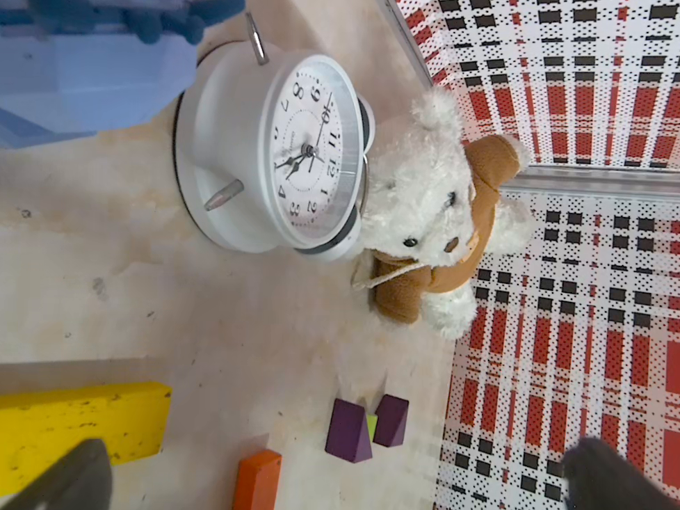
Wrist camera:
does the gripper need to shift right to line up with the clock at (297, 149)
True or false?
false
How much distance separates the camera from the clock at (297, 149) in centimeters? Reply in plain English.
The clock at (297, 149) has a depth from the camera of 25.9 centimeters.
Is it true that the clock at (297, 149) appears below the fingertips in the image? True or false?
False.
